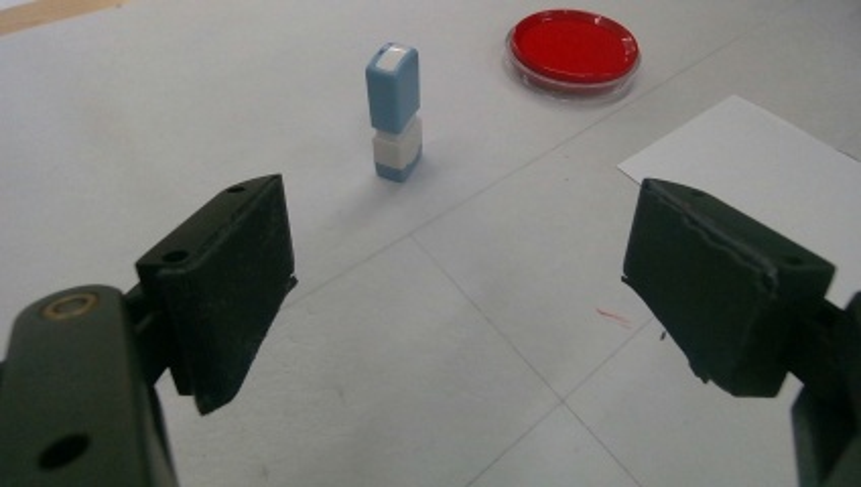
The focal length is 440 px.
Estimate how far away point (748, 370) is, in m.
0.073
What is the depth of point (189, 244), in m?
0.073
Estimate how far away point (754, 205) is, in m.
0.207
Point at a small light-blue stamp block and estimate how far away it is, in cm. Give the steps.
Location: (392, 65)
Edges: (390, 43), (395, 132)
Size in pixels = √((395 - 390)² + (132 - 43)²) = 89 px
Physical size ≈ 3.5 cm
Depth = focal length · physical size / size in pixels = 440 · 3.5 / 89 = 17.3 cm
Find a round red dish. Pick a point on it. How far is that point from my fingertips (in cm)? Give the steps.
Where the fingertips would meet: at (450, 224), depth ≈ 10.8 cm
Round red dish: at (571, 47), depth ≈ 26.2 cm
Ahead = object depth - fingertip depth = 26.2 - 10.8 = 15.4 cm
Right of the fingertips ≈ 7.9 cm
Down from the fingertips ≈ -11.2 cm
Distance = √(ahead² + right² + down²) = √(15.4² + 7.9² + (-11.2)²) = 20.6 cm
